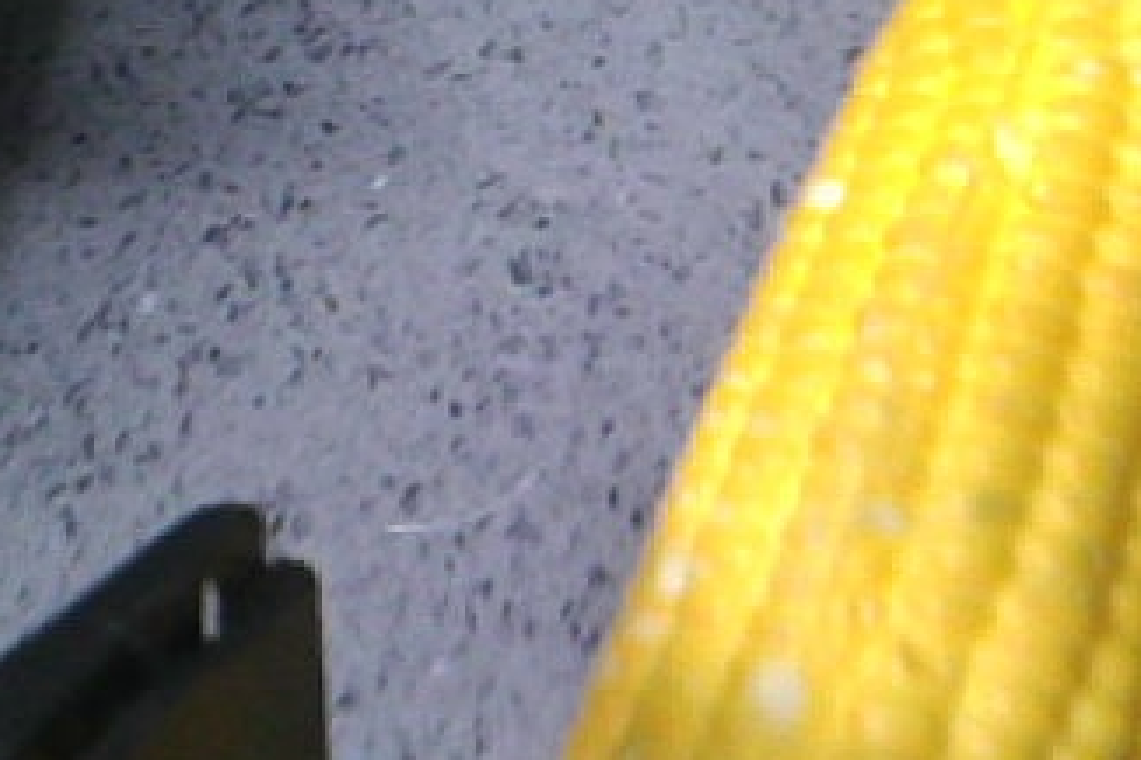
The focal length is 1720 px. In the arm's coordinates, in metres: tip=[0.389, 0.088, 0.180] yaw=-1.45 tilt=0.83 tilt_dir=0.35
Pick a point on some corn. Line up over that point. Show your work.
Corn: at (887, 747)
Where the gripper would land: (926, 659)
Error right in the image ~ -0.004 m
Error up in the image ~ -0.007 m
Image right, in the arm's axes = (cos(yaw), sin(yaw)) = (cos(-1.45), sin(-1.45)) = (0.121, -0.993)
Image up, in the arm's axes = (-sin(yaw), cos(yaw)) = (0.993, 0.121)
Move = error right * image right + error up * image up = -0.004 * (0.121, -0.993) + (-0.007) * (0.993, 0.121) = (-0.007, 0.003) m
New position = tip + move = (0.389, 0.088) + (-0.007, 0.003) = (0.382, 0.091) m
Distance to move = sqrt((-0.007)**2 + 0.003**2) = 0.008 m
Lined up before the move (within 0.02 m)? 0.008 < 0.02, so yes
